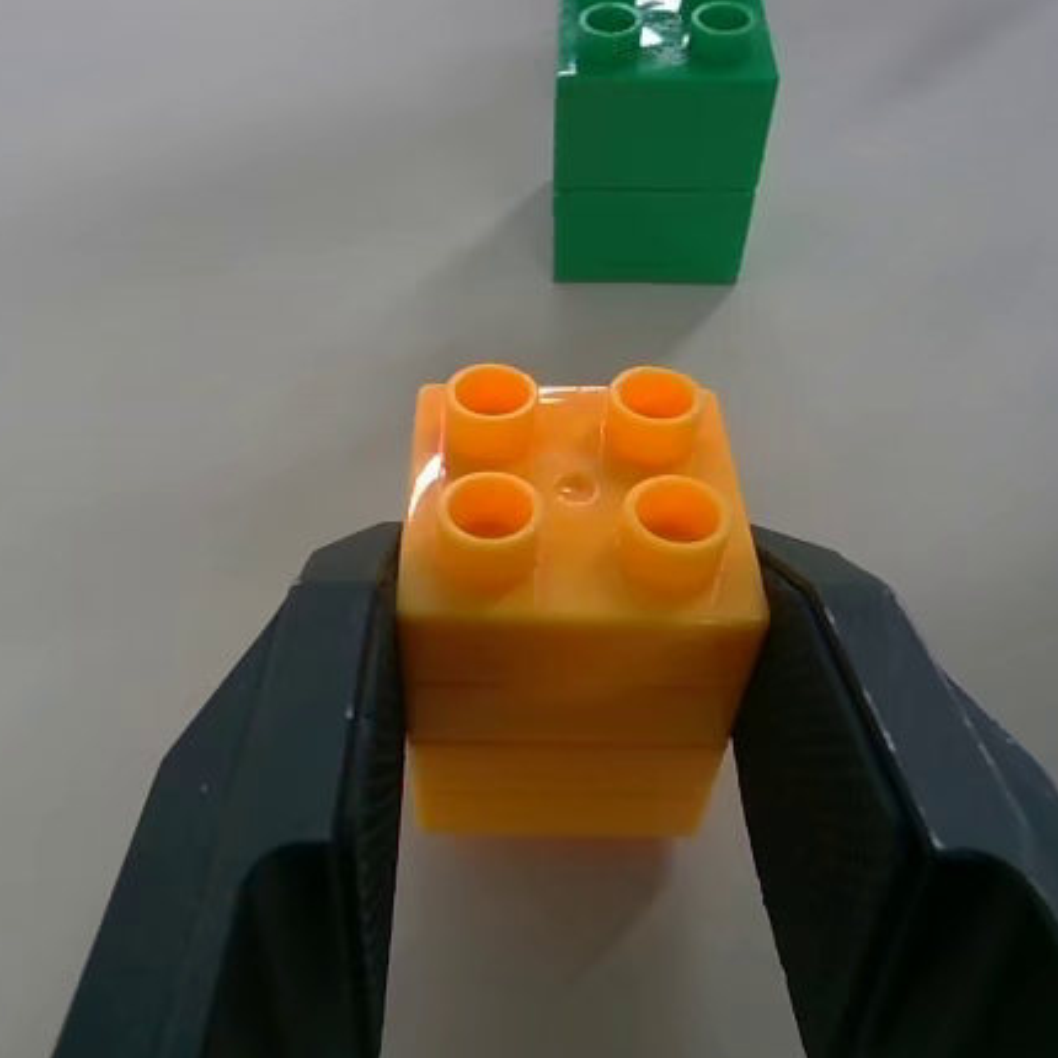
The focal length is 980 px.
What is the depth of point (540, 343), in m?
0.159
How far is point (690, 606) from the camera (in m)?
0.080
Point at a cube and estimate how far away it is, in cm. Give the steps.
Location: (579, 618)
Opposite edges: (397, 599), (766, 605)
Size in pixels = √((766 - 397)² + (605 - 599)²) = 369 px
Actual size ≈ 3.0 cm
Distance = focal length · actual size / size in pixels = 980 · 3.0 / 369 = 8.0 cm
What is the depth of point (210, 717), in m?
0.067
